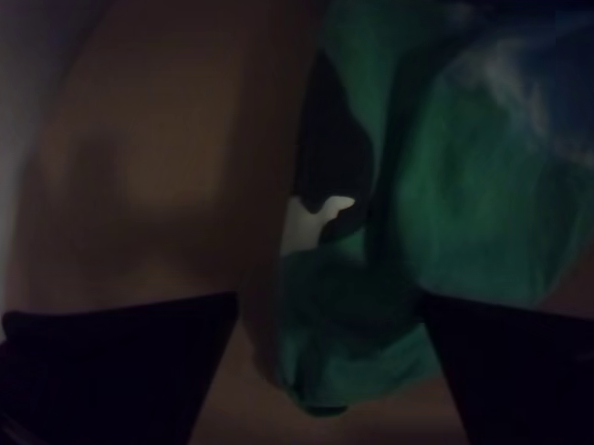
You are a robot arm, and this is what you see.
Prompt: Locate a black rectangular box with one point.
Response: No black rectangular box in this image

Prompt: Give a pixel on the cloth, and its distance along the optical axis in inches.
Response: (x=361, y=344), 4.8 in

